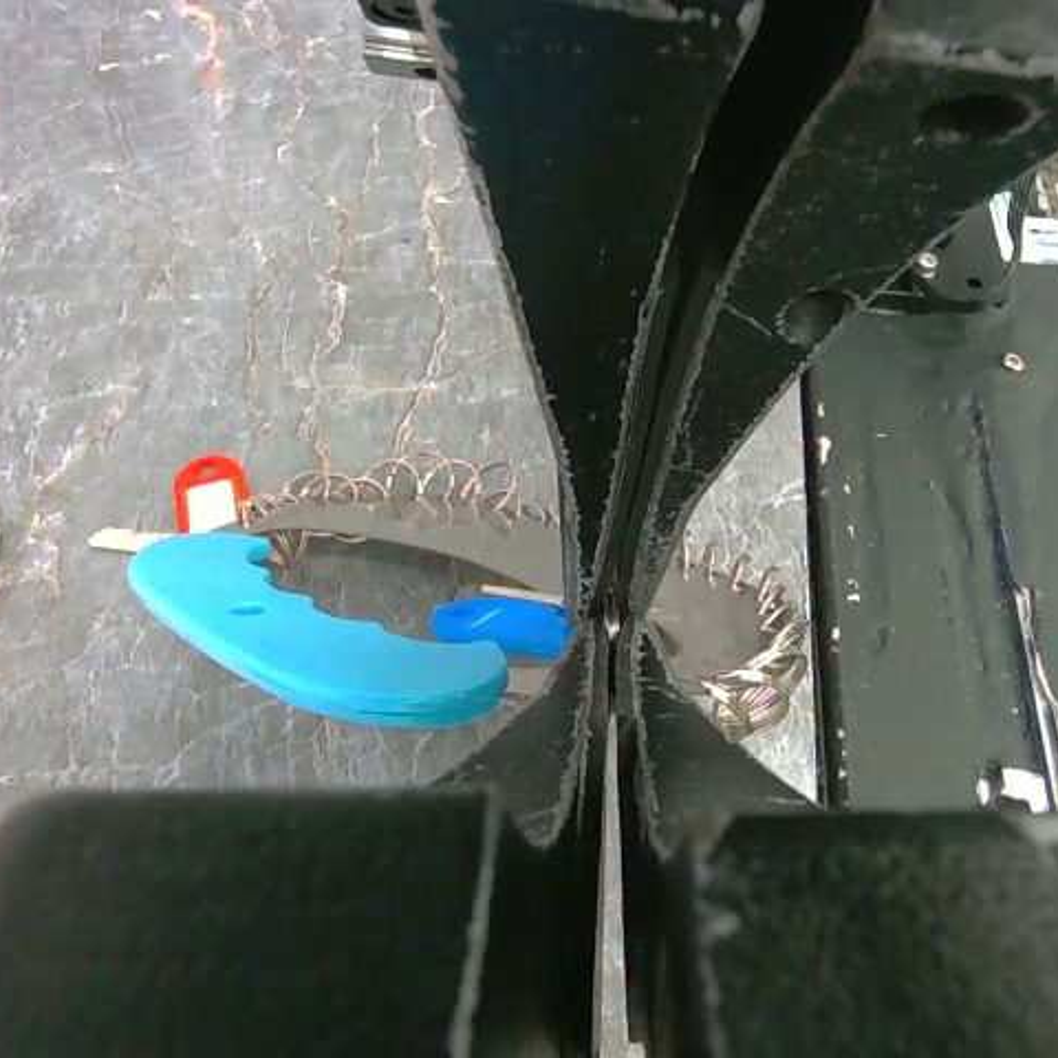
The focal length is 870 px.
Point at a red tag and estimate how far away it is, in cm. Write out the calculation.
Position in the image: (208, 490)
Endpoints: (174, 498), (246, 486)
Span in pixels = √((246 - 174)² + (498 - 486)²) = 73 px
Physical span ≈ 2.3 cm
Distance from the camera = focal length × physical span / span in pixels = 870 × 2.3 / 73 = 27.4 cm
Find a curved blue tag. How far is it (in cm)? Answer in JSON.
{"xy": [344, 671], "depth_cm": 14.5}
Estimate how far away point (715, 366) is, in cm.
10.0
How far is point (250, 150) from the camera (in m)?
0.38
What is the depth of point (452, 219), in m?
0.36
